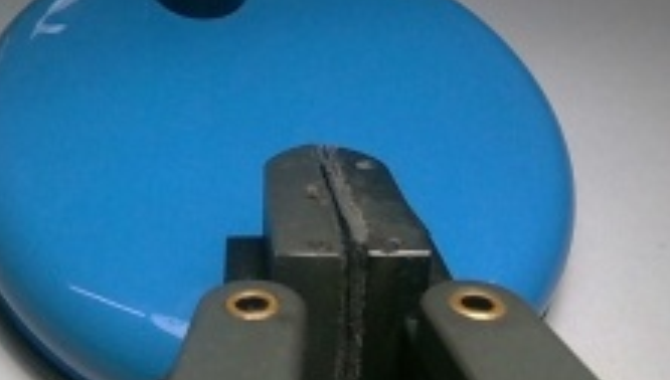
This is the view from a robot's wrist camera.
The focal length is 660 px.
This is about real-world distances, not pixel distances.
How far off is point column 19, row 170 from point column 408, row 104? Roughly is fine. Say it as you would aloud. Eighty-five millimetres
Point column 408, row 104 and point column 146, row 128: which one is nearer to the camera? Point column 146, row 128
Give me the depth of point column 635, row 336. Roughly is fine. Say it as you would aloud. One hundred fifty-eight millimetres
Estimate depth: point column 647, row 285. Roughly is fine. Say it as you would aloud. One hundred sixty-eight millimetres
